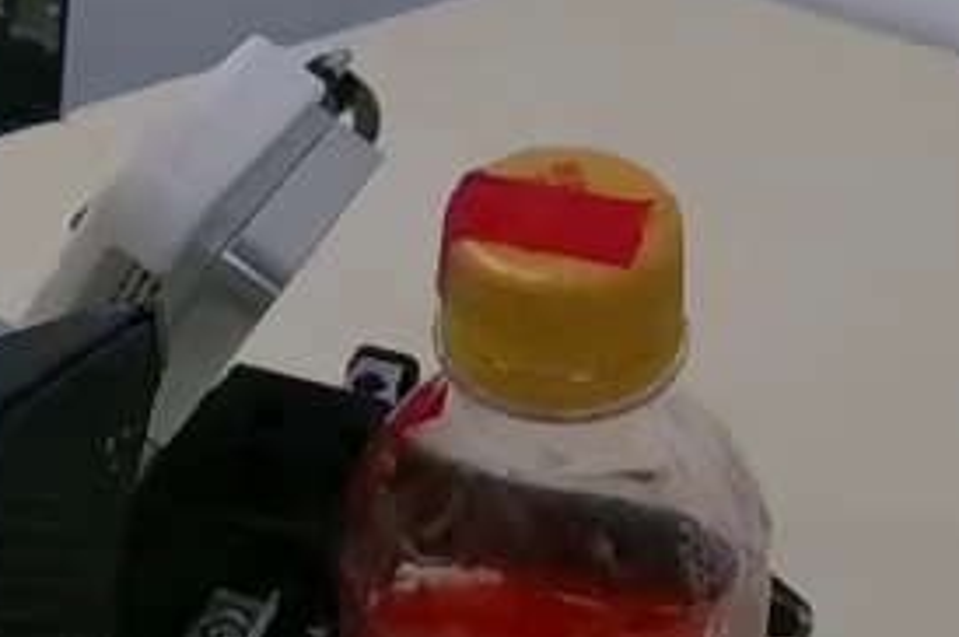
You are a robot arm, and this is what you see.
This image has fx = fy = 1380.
the yellow cap width - 0.029 m
the yellow cap depth - 0.163 m
the bottle z-depth - 0.179 m
